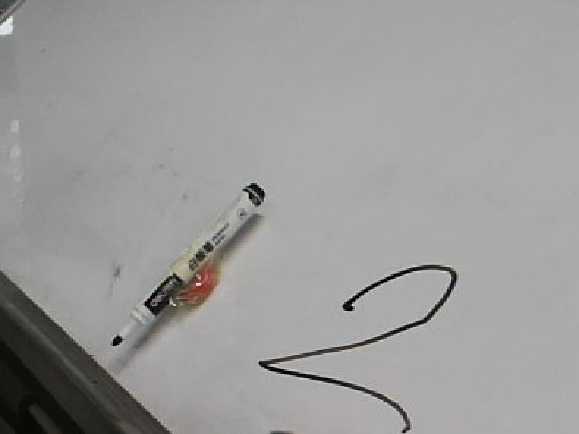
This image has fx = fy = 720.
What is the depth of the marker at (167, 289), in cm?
45.8
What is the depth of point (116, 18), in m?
0.750
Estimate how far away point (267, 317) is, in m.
0.428
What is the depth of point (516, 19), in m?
0.467
